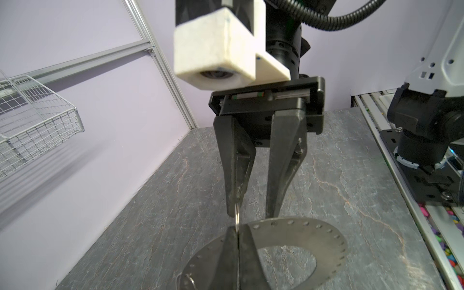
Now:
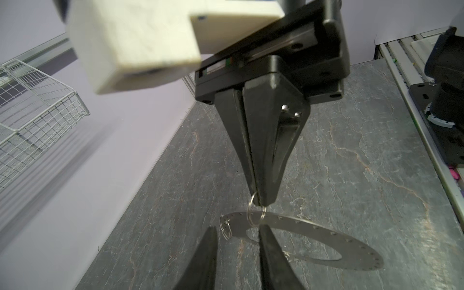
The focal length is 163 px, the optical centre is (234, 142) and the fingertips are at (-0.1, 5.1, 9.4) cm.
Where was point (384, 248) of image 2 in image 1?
[366, 285]
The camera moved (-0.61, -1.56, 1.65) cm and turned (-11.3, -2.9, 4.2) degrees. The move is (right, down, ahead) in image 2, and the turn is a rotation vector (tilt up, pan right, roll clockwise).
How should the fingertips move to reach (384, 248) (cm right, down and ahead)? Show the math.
In image 1: (366, 285)
Lens distortion: small
With the camera's turn undone = (366, 285) rotated by (11.3, 2.9, -4.2) degrees = (370, 231)
Shift in y = 231 - 248 = -17 px
Pixels from centre = 231 - 142 = 89 px
Depth = (focal length × move down - pixels from centre × move ahead) / shift = (163 × (-1.56) - 89 × 1.65) / (-17) = (-254.28 - 146.85) / (-17) = -401.13 / (-17) = 23.6 cm
Right of the camera ≈ 21.7 cm
Down from the camera ≈ 14.3 cm
Offset = (right, down, depth) - fingertips = (21.7, 14.3, 23.6) - (-0.1, 5.1, 9.4) = (21.8, 9.2, 14.2) cm
Would closing now pinch that exact spot? no
